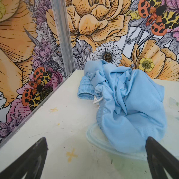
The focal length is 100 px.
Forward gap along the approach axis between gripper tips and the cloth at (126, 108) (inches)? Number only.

5.3

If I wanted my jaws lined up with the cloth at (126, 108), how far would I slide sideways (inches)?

2.9 right

